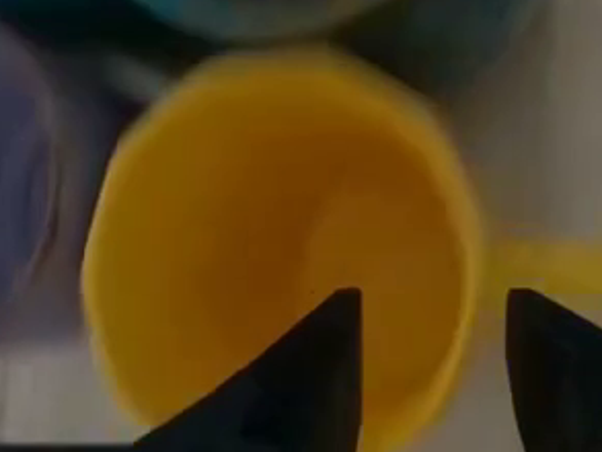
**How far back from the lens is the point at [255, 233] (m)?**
0.166

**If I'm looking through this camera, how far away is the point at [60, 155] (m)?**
0.149

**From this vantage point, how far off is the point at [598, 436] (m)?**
0.069

